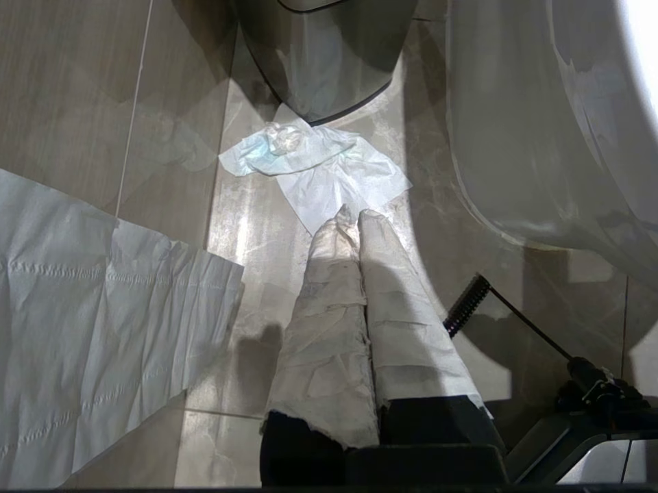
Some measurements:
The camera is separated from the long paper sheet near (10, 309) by 0.123 meters.
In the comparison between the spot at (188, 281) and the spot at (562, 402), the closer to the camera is the spot at (188, 281).
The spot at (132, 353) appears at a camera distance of 0.215 meters.
